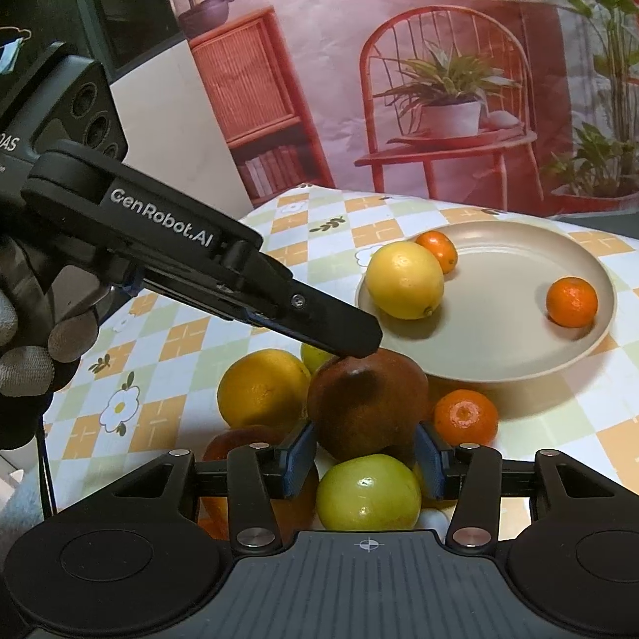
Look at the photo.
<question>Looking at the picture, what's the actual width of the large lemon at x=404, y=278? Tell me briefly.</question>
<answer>0.056 m, roughly.</answer>
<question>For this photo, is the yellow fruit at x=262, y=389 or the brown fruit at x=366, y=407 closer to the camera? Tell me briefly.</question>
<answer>The brown fruit, I think.</answer>
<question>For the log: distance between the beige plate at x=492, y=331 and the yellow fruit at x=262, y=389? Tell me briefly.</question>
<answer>0.159 m</answer>
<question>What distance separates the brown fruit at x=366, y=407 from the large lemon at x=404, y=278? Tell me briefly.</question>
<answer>They're about 0.127 m apart.</answer>
